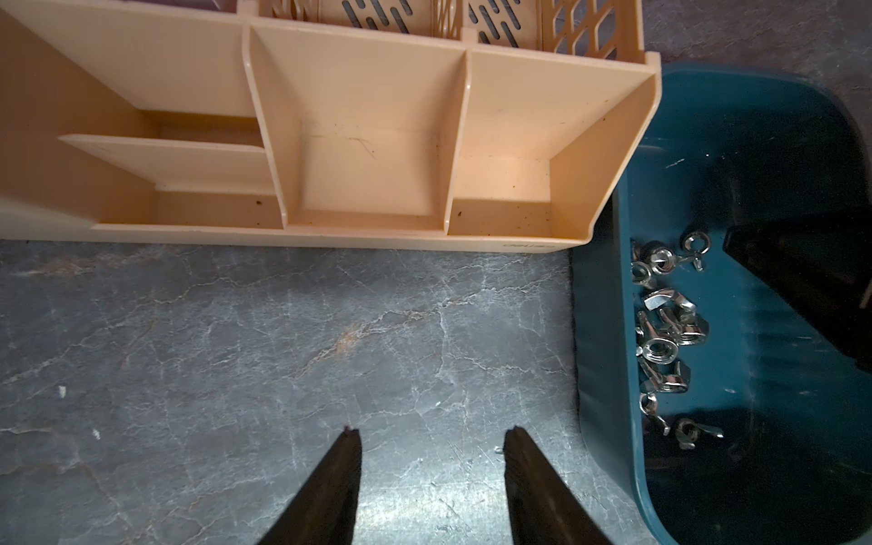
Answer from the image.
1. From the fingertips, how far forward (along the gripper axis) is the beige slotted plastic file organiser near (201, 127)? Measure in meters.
Looks like 0.128 m.
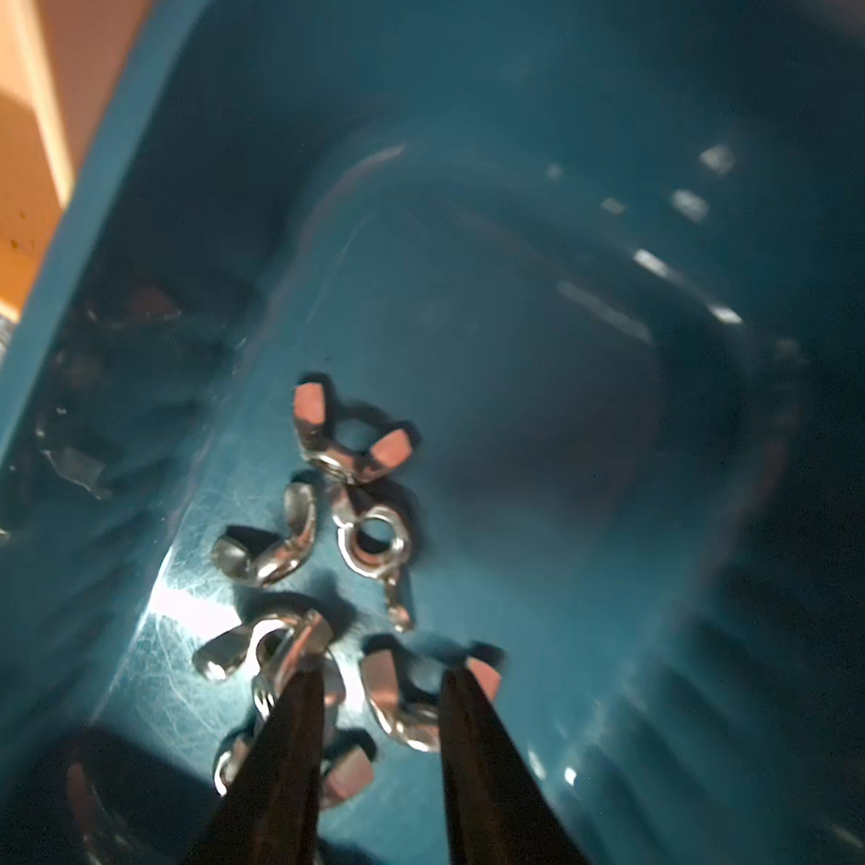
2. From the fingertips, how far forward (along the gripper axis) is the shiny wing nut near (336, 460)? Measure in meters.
Looks like 0.049 m.
